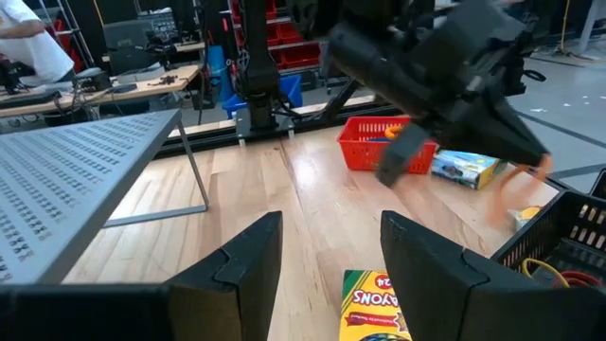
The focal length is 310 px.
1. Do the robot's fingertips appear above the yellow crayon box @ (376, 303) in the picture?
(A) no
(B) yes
B
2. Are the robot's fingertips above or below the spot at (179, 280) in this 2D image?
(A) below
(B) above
B
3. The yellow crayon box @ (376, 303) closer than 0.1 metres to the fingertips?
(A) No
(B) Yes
A
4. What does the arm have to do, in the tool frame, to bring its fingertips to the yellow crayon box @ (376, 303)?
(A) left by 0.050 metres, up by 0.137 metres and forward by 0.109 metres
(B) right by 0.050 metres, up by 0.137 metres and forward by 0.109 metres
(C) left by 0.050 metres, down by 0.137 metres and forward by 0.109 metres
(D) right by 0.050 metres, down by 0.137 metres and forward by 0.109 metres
D
